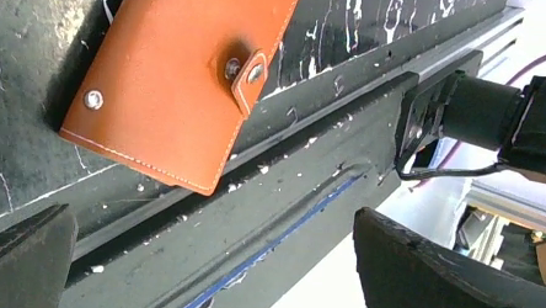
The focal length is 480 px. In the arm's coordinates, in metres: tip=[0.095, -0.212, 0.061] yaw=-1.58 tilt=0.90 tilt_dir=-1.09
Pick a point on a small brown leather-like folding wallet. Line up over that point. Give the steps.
Small brown leather-like folding wallet: at (177, 75)
Spot straight below the gripper: (130, 167)
Offset right in the image ≈ 0.024 m
Offset up in the image ≈ 0.028 m
Image right, in the arm's axes = (cos(yaw), sin(yaw)) = (cos(-1.58), sin(-1.58)) = (-0.009, -1.000)
Image up, in the arm's axes = (-sin(yaw), cos(yaw)) = (1.000, -0.009)
Move = offset right × image right + offset up × image up = 0.024 × (-0.009, -1.000) + 0.028 × (1.000, -0.009) = (0.028, -0.024) m
Goal = tip + move = (0.095, -0.212) + (0.028, -0.024) = (0.123, -0.236) m
Distance to move = √(0.028² + (-0.024)²) = 0.037 m
Lined up already (within 0.02 m)? 0.037 ≥ 0.02, so no
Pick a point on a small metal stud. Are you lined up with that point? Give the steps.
Small metal stud: at (92, 100)
Spot straight below the gripper: (130, 167)
Offset right in the image ≈ -0.008 m
Offset up in the image ≈ 0.026 m
Image right, in the arm's axes = (cos(yaw), sin(yaw)) = (cos(-1.58), sin(-1.58)) = (-0.009, -1.000)
Image up, in the arm's axes = (-sin(yaw), cos(yaw)) = (1.000, -0.009)
Move = offset right × image right + offset up × image up = -0.008 × (-0.009, -1.000) + 0.026 × (1.000, -0.009) = (0.026, 0.008) m
Goal = tip + move = (0.095, -0.212) + (0.026, 0.008) = (0.121, -0.204) m
Distance to move = √(0.026² + 0.008²) = 0.027 m
Lined up (within 0.02 m)? 0.027 ≥ 0.02, so no
